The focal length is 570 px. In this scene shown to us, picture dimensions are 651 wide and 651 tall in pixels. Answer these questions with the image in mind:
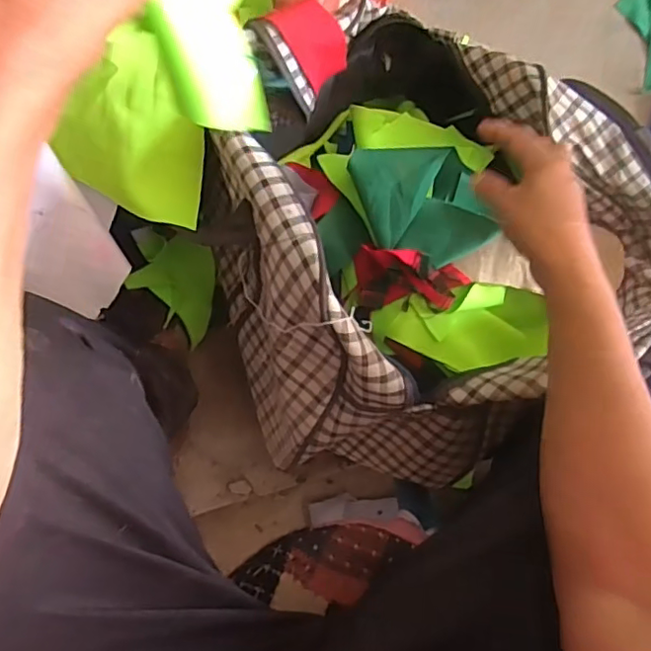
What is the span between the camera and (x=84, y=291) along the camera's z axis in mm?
535

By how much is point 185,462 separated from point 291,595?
22.4 cm

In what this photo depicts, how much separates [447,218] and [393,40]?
19.6cm

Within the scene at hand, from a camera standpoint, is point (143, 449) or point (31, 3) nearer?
point (31, 3)

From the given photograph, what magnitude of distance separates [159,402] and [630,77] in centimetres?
67.8

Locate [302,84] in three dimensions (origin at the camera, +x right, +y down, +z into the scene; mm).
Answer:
(-19, -210, 506)

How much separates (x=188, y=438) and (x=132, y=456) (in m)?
0.352

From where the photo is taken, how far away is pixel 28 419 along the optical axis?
0.233 meters

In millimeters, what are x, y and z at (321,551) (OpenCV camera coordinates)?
(-3, 184, 464)

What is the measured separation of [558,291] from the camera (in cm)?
35.9

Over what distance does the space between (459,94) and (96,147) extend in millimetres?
376

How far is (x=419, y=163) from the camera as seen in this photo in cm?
51.7

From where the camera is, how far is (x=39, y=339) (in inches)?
9.63

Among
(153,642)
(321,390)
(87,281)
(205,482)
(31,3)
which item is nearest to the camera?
(31,3)

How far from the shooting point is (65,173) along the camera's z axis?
0.485 meters

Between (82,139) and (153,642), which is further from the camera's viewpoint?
(82,139)

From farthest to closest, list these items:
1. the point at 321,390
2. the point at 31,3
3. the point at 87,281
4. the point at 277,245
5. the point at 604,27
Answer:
1. the point at 604,27
2. the point at 87,281
3. the point at 321,390
4. the point at 277,245
5. the point at 31,3

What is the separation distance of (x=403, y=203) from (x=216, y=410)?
12.08 inches

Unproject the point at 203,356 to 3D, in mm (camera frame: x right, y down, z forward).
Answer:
(-133, 34, 639)

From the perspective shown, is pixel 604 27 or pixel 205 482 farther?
pixel 604 27

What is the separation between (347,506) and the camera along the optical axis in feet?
2.419

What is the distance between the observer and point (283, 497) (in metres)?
0.744

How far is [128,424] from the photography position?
295mm
